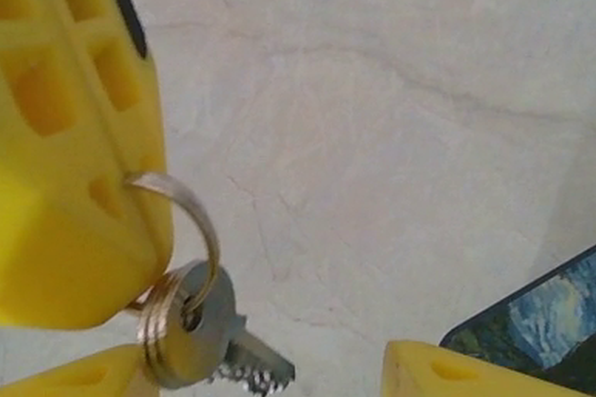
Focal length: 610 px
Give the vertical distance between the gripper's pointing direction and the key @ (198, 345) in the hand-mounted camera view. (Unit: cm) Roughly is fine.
Up by 1 centimetre
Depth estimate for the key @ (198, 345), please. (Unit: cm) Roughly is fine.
Roughly 8 centimetres
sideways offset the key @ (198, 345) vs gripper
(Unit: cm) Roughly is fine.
Left by 1 centimetre
